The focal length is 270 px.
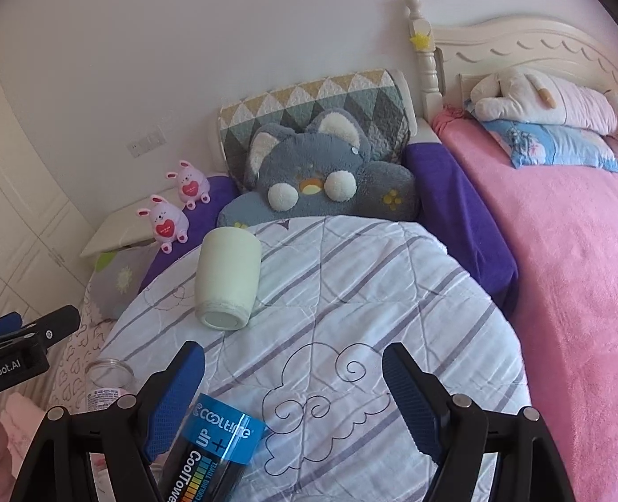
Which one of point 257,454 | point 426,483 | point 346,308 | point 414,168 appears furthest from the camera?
point 414,168

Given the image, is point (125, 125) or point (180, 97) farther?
point (125, 125)

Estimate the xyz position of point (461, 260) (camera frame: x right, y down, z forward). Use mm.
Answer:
(290, 12, 465)

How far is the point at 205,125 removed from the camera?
1.09 meters

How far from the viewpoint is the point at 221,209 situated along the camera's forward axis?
880 millimetres

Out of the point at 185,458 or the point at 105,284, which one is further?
the point at 105,284

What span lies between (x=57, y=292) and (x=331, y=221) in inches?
76.25

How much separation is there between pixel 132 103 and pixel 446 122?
54.19 inches

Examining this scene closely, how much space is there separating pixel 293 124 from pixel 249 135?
167 mm

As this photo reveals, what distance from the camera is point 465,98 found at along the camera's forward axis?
0.82 metres

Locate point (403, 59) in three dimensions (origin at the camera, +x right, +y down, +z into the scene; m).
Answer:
(0.367, -0.733, 0.811)

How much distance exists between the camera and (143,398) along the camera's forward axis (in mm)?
65

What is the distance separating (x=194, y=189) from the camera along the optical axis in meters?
0.84

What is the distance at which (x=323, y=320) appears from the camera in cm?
27.8

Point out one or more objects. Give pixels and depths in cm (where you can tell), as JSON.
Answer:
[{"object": "pink bed", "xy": [563, 282]}, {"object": "black-and-blue CoolTowel canister", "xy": [211, 459], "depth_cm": 15.0}]

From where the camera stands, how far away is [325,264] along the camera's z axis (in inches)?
13.02

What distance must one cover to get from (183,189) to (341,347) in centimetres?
78.8

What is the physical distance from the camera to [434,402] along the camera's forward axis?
0.07 m
